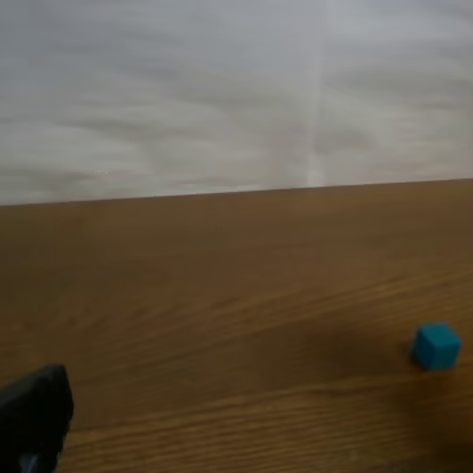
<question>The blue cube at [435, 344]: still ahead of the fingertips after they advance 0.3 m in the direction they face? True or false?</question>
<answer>false</answer>
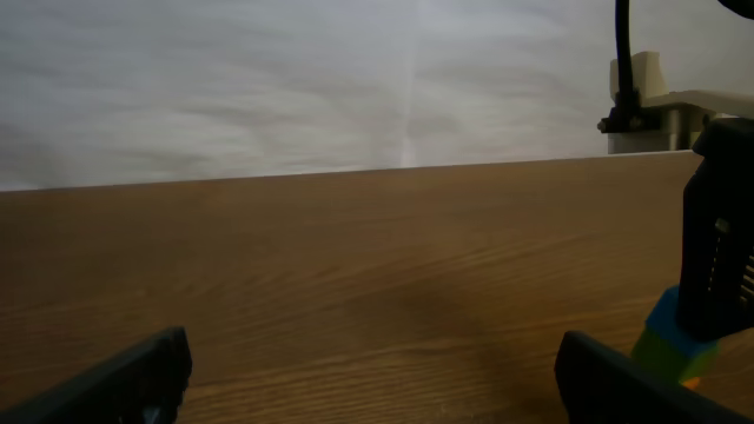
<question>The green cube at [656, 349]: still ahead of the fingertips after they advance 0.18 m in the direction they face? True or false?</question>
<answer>false</answer>
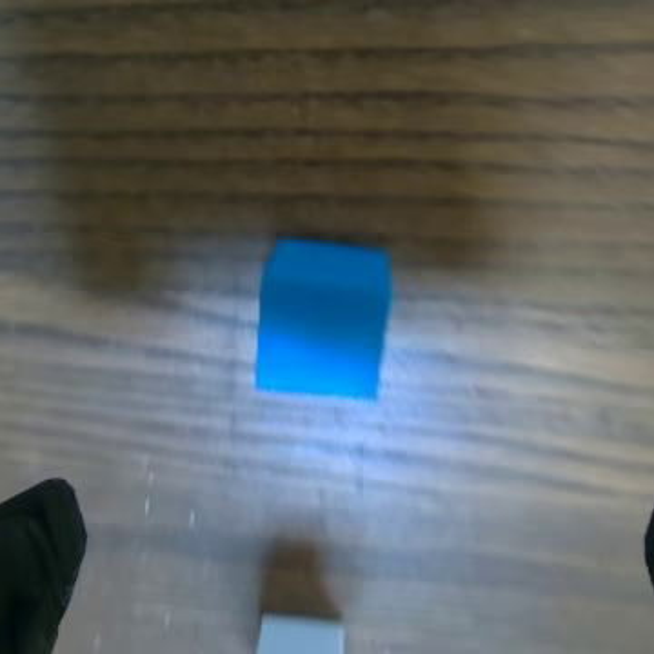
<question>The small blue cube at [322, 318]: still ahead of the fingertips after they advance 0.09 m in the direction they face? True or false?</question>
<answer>false</answer>
